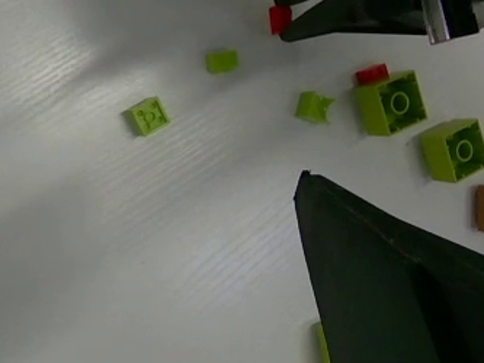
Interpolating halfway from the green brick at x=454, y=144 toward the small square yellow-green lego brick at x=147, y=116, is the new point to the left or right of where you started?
left
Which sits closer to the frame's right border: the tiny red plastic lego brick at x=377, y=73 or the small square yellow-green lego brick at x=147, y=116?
the tiny red plastic lego brick
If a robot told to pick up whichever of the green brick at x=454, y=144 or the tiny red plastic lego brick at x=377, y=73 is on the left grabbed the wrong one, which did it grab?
the green brick
